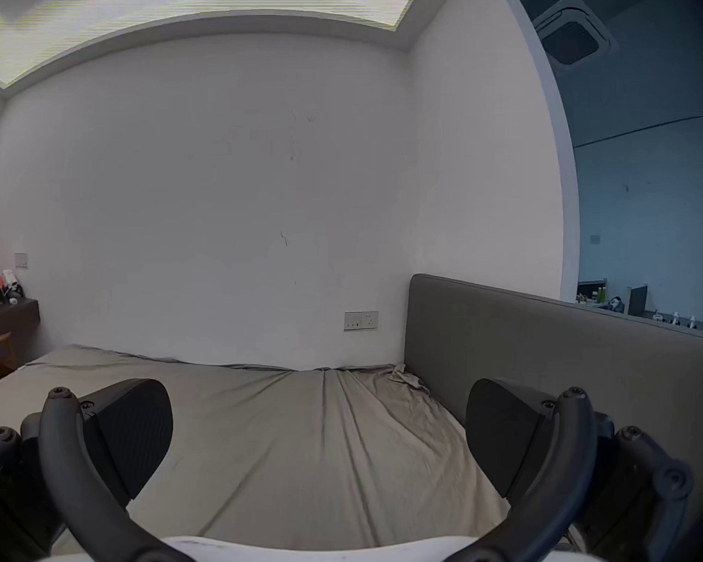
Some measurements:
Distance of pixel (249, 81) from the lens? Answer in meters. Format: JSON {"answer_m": 1.003}
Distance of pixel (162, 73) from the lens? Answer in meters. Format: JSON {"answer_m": 0.854}
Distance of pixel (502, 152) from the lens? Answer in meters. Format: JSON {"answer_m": 0.754}
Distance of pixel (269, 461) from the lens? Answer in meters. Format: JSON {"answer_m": 0.629}
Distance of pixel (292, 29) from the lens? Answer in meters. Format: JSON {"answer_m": 0.971}
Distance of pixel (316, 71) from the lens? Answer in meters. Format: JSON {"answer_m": 1.083}
